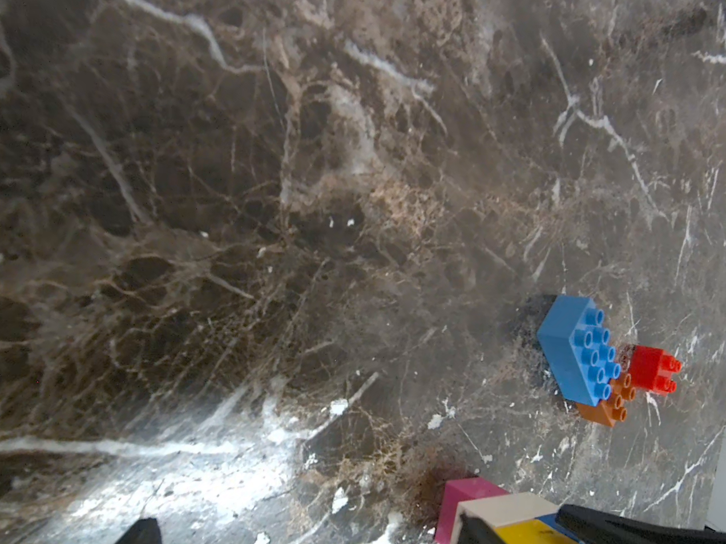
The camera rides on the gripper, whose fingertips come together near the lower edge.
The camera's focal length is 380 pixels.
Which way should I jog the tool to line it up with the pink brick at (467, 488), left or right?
right
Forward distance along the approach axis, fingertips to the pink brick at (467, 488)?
3.1 in
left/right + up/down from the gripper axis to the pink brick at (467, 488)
3.3 in to the right, 2.9 in down
